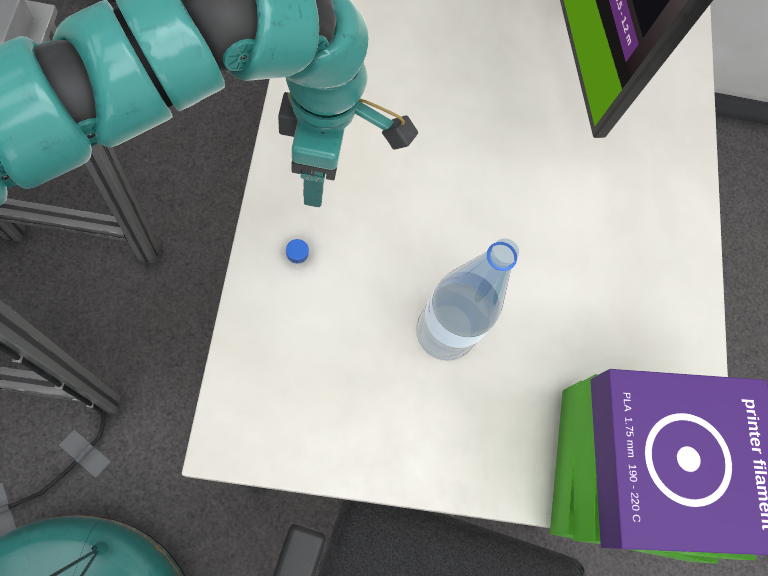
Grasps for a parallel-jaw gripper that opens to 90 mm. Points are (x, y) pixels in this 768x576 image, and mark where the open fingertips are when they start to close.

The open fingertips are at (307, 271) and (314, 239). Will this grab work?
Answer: No

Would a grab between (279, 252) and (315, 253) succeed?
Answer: Yes

